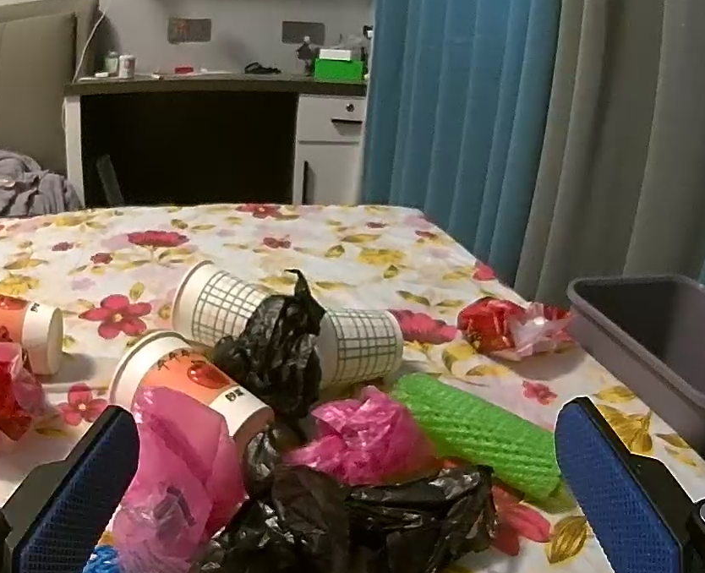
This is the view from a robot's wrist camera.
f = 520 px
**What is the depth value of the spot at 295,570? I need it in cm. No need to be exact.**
18 cm

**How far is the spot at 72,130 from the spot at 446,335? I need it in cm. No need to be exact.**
136 cm

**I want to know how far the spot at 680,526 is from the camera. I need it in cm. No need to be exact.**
7 cm

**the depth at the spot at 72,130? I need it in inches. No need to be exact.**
52 in

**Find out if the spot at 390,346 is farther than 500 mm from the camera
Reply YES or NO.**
NO

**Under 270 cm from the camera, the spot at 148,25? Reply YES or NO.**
YES

